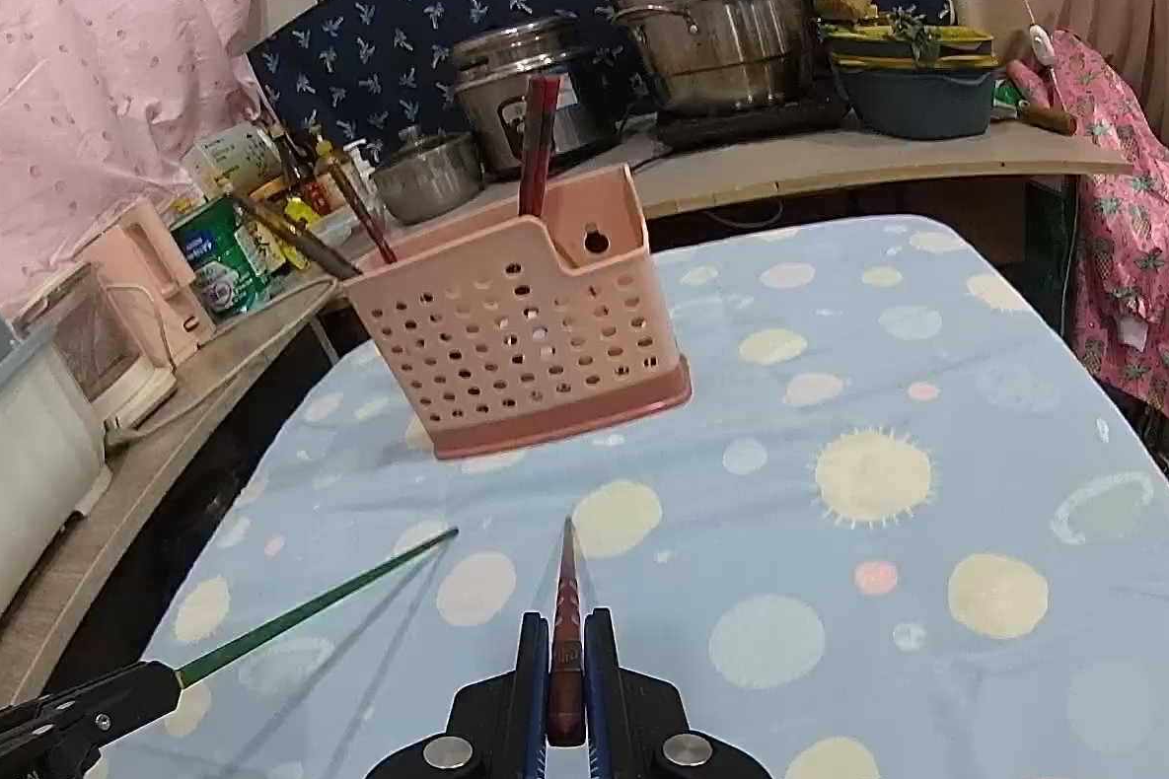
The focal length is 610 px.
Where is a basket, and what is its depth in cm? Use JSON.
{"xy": [517, 328], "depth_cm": 35.4}
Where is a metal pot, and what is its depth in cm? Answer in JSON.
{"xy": [429, 177], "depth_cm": 87.9}
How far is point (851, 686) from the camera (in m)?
0.21
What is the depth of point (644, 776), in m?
0.07
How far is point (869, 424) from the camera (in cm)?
31.0
